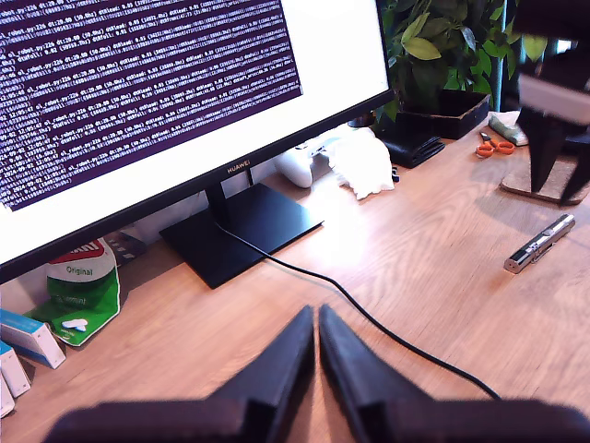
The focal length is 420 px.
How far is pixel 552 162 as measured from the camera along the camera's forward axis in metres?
0.457

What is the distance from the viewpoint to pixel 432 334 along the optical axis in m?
0.402

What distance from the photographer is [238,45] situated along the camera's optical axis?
1.563 feet

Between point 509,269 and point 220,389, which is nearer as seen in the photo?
point 220,389

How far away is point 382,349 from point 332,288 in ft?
0.341

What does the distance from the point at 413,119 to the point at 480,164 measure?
0.164 meters

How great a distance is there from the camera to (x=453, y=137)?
0.738m

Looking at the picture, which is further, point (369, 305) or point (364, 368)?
point (369, 305)

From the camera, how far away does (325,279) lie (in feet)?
1.612

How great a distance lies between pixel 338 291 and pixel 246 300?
109mm

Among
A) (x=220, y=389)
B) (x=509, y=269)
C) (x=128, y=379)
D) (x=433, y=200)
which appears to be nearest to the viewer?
(x=220, y=389)

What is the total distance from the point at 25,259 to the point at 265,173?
0.408 metres

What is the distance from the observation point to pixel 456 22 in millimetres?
647

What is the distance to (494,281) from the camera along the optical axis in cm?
44.7

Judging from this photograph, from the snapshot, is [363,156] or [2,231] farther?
[363,156]

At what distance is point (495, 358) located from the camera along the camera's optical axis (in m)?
0.371

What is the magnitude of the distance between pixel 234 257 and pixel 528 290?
1.140 feet

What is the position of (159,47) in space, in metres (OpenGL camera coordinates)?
(-0.150, 0.187, -0.429)

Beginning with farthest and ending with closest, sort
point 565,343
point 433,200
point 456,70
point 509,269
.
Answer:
point 456,70, point 433,200, point 509,269, point 565,343

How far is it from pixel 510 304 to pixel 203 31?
42.6 centimetres

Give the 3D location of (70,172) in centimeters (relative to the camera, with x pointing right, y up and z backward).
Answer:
(-23.2, 5.7, -41.4)

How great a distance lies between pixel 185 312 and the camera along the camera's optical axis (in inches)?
19.30

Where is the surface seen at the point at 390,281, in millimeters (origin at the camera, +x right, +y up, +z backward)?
(97, -58, -475)
